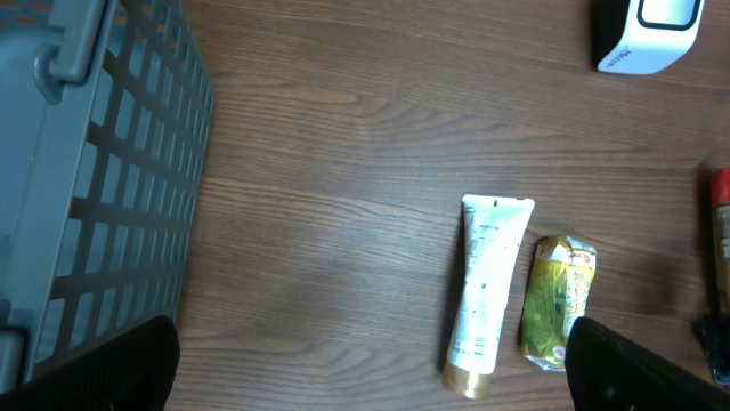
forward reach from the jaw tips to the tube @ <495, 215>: 0.285 m
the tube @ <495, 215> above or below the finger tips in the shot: above
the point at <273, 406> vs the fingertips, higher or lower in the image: lower
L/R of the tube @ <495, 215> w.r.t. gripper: right
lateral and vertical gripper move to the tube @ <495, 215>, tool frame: right: 0.139 m, down: 0.112 m
